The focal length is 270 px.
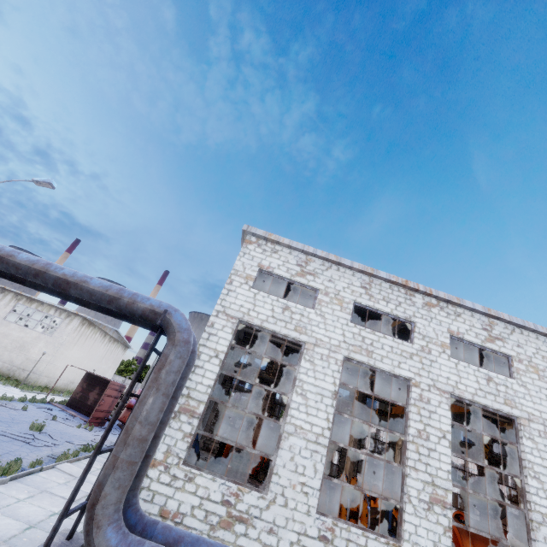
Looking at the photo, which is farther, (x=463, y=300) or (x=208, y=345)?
(x=463, y=300)

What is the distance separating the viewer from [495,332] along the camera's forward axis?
41.2 ft

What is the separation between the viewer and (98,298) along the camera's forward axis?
21.0 feet

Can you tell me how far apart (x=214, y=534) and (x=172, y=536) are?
356 cm

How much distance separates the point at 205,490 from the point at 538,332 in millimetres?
15559

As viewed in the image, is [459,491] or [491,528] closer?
[491,528]

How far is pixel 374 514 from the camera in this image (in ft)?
44.7

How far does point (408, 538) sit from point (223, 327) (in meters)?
9.12

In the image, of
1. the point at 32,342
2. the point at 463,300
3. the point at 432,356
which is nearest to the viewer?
the point at 432,356

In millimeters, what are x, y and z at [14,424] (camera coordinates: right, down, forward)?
(-13004, 7562, 13711)

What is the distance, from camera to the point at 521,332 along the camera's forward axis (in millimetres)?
12766

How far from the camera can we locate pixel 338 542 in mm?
8367

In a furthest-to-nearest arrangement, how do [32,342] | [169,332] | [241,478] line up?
[32,342]
[241,478]
[169,332]

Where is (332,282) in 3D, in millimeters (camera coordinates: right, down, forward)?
(2728, 412, 12562)

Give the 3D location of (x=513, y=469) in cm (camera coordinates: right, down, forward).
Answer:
(2278, 1864, 2598)

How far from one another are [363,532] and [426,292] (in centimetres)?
938

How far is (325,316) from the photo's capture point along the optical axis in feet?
38.5

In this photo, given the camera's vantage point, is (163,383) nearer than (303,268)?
Yes

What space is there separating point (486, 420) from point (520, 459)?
7367 millimetres

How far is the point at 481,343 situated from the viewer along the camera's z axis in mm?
12203

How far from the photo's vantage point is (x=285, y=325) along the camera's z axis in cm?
1131

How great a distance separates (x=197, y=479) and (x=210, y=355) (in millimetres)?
3800

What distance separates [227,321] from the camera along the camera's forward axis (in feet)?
36.2
